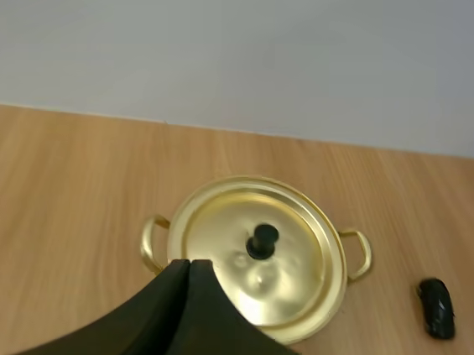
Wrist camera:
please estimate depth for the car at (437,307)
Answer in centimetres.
36.1 cm.
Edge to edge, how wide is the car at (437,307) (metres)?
0.033 m.
